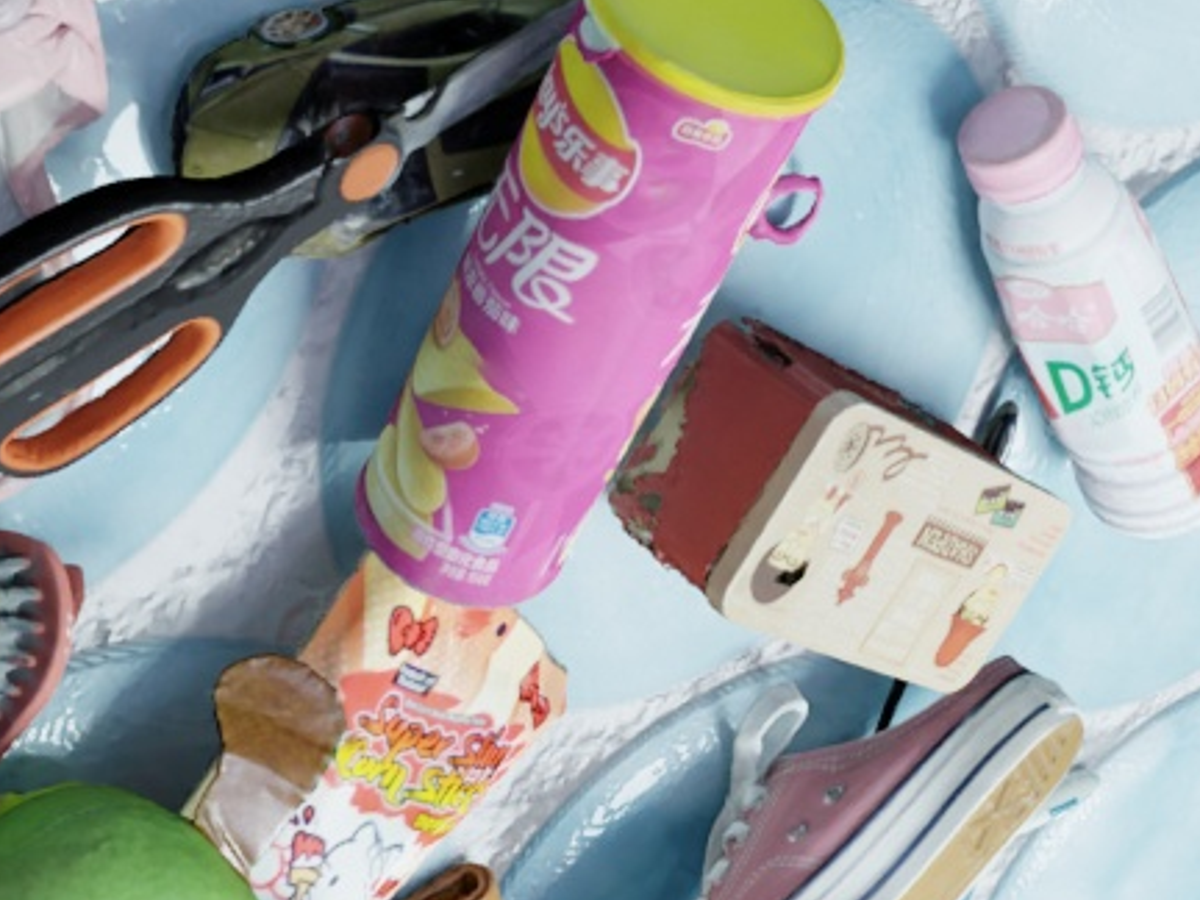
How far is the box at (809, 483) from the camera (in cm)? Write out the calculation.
Opposite edges: (651, 412), (1007, 628)
Physical size ≈ 14.5 cm
Size in the image = √((1007 − 651)² + (628 − 412)²) = 416 px
Focal length ≈ 2550 px
Depth = focal length × physical size ÷ size in the image = 2550 × 14.5 ÷ 416 = 88.9 cm
